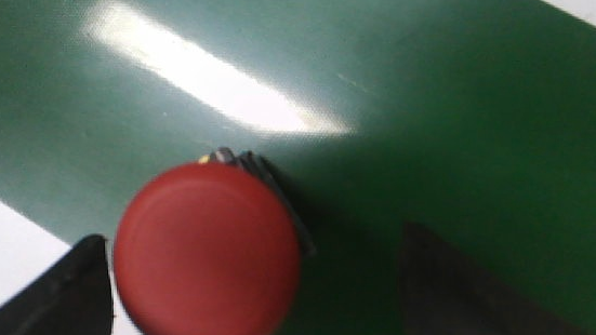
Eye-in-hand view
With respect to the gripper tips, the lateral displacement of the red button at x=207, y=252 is 0.01 metres to the left.
